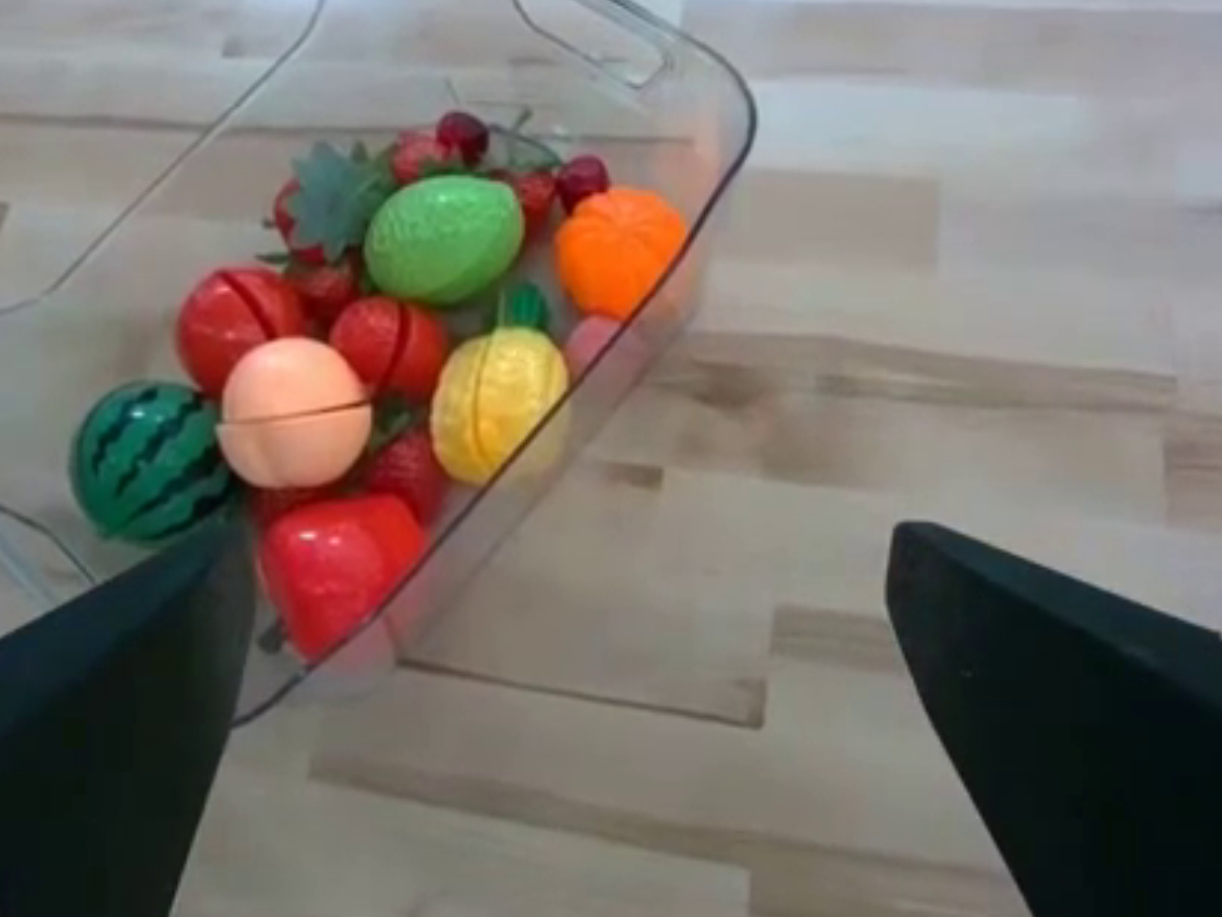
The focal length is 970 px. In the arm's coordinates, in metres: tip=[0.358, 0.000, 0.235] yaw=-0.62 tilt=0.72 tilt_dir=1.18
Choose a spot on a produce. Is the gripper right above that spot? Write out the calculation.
Produce: at (449, 227)
Where the gripper would land: (680, 682)
Error right in the picture ~ -0.073 m
Error up in the picture ~ 0.158 m
Picture right, in the arm's axes = (cos(yaw), sin(yaw)) = (cos(-0.62), sin(-0.62)) = (0.814, -0.581)
Picture up, in the arm's axes = (-sin(yaw), cos(yaw)) = (0.581, 0.814)
Move = error right * picture right + error up * picture up = -0.073 * (0.814, -0.581) + 0.158 * (0.581, 0.814) = (0.032, 0.171) m
Target = tip + move = (0.358, 0.000) + (0.032, 0.171) = (0.390, 0.171) m
Distance to move = sqrt(0.032**2 + 0.171**2) = 0.174 m
Lined up (within 0.02 m)? 0.174 >= 0.02, so no
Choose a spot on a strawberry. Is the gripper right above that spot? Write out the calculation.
Strawberry: at (404, 473)
Where the gripper would land: (680, 682)
Error right in the picture ~ -0.093 m
Error up in the picture ~ 0.071 m
Picture right, in the arm's axes = (cos(yaw), sin(yaw)) = (cos(-0.62), sin(-0.62)) = (0.814, -0.581)
Picture up, in the arm's axes = (-sin(yaw), cos(yaw)) = (0.581, 0.814)
Move = error right * picture right + error up * picture up = -0.093 * (0.814, -0.581) + 0.071 * (0.581, 0.814) = (-0.034, 0.112) m
Target = tip + move = (0.358, 0.000) + (-0.034, 0.112) = (0.324, 0.112) m
Distance to move = sqrt((-0.034)**2 + 0.112**2) = 0.117 m
Lined up (within 0.02 m)? 0.117 >= 0.02, so no
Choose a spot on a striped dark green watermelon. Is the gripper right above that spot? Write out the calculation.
Striped dark green watermelon: at (152, 482)
Where the gripper would land: (680, 682)
Error right in the picture ~ -0.175 m
Error up in the picture ~ 0.064 m
Picture right, in the arm's axes = (cos(yaw), sin(yaw)) = (cos(-0.62), sin(-0.62)) = (0.814, -0.581)
Picture up, in the arm's axes = (-sin(yaw), cos(yaw)) = (0.581, 0.814)
Move = error right * picture right + error up * picture up = -0.175 * (0.814, -0.581) + 0.064 * (0.581, 0.814) = (-0.105, 0.154) m
Target = tip + move = (0.358, 0.000) + (-0.105, 0.154) = (0.253, 0.154) m
Distance to move = sqrt((-0.105)**2 + 0.154**2) = 0.186 m
Lined up (within 0.02 m)? 0.186 >= 0.02, so no
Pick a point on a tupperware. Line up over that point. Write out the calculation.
Tupperware: at (458, 22)
Where the gripper would land: (680, 682)
Error right in the picture ~ -0.086 m
Error up in the picture ~ 0.296 m
Picture right, in the arm's axes = (cos(yaw), sin(yaw)) = (cos(-0.62), sin(-0.62)) = (0.814, -0.581)
Picture up, in the arm's axes = (-sin(yaw), cos(yaw)) = (0.581, 0.814)
Move = error right * picture right + error up * picture up = -0.086 * (0.814, -0.581) + 0.296 * (0.581, 0.814) = (0.102, 0.291) m
Target = tip + move = (0.358, 0.000) + (0.102, 0.291) = (0.460, 0.291) m
Distance to move = sqrt(0.102**2 + 0.291**2) = 0.308 m
Lined up already (within 0.02 m)? 0.308 >= 0.02, so no
